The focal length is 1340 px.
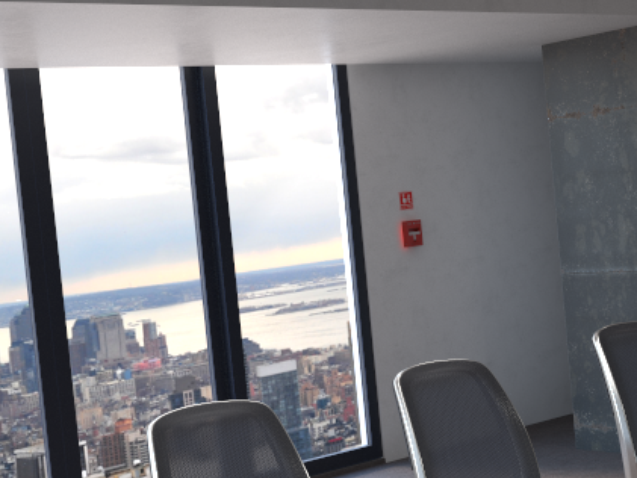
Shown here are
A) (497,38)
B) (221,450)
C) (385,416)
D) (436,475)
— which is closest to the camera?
(221,450)

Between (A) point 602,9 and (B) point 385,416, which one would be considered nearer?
(A) point 602,9

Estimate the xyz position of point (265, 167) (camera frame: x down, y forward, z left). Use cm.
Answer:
(-43, 813, 32)

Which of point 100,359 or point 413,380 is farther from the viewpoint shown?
point 100,359

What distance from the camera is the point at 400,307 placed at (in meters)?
8.78

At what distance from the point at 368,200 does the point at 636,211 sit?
5.44 feet

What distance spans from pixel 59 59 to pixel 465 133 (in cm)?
343

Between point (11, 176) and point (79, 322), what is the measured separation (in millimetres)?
887

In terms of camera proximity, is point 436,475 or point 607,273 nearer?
point 436,475

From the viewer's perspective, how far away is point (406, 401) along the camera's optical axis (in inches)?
155

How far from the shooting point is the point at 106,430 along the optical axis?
7.37m

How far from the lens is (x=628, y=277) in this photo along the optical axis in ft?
26.7

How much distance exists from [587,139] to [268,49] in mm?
2220

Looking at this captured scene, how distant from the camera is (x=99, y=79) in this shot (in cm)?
745

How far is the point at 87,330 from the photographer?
24.0ft

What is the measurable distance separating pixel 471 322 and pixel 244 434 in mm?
5714

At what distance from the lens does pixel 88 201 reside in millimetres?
7365

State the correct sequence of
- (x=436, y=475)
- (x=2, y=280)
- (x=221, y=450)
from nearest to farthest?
(x=221, y=450) → (x=436, y=475) → (x=2, y=280)

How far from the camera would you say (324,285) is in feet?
27.6

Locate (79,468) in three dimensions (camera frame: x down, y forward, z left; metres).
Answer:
(1.25, 7.23, 1.31)

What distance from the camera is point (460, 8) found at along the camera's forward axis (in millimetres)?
6529

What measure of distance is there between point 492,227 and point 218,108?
2432mm

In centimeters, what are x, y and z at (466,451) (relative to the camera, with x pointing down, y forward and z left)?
(63, 399, -44)
